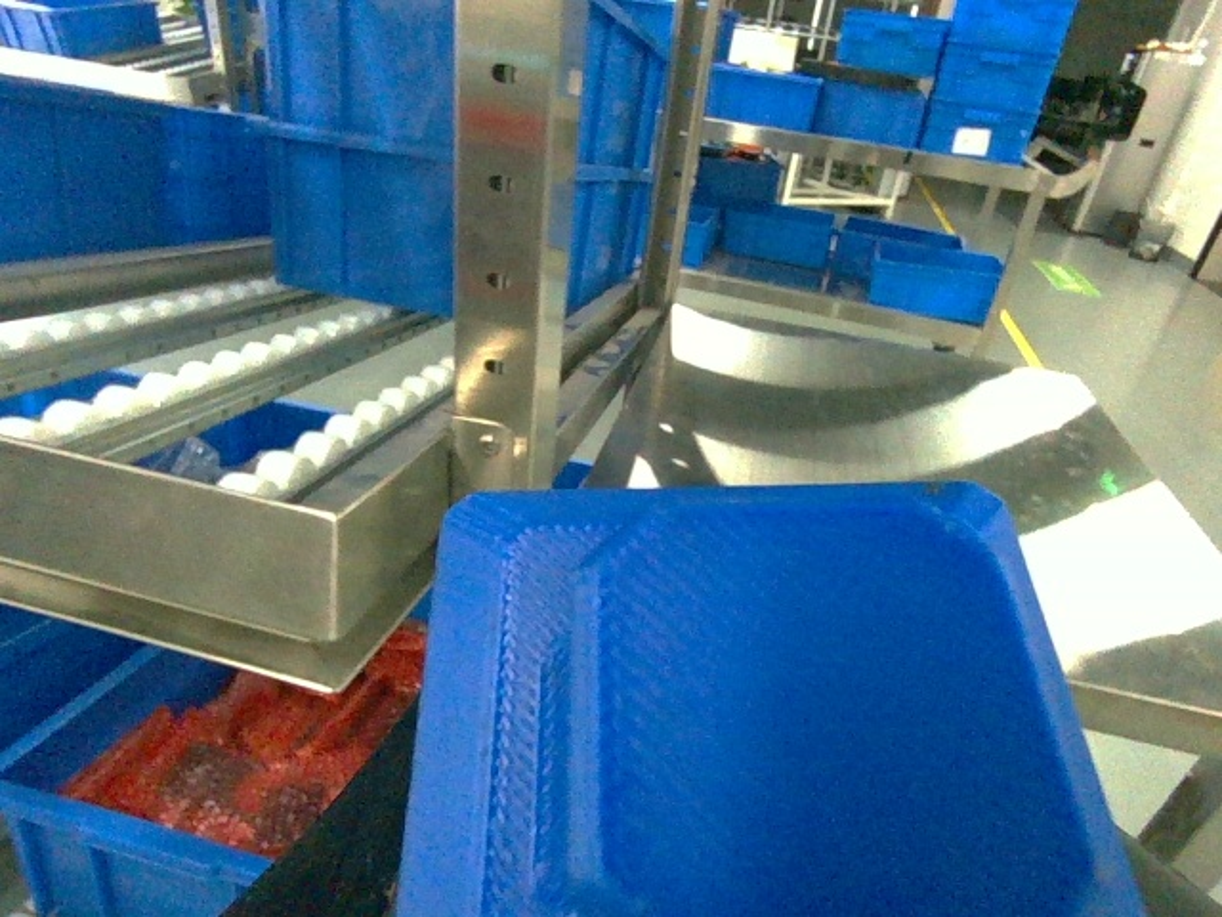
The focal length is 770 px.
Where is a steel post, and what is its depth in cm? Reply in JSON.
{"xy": [514, 230], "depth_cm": 39.4}
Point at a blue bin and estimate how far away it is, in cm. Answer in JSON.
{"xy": [113, 851], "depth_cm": 60.8}
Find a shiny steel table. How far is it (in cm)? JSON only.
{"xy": [862, 409], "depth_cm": 85.4}
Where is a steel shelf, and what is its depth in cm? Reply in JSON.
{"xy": [230, 547], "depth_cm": 35.5}
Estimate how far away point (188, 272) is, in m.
0.839
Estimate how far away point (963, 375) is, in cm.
97.8
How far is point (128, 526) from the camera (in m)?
0.362
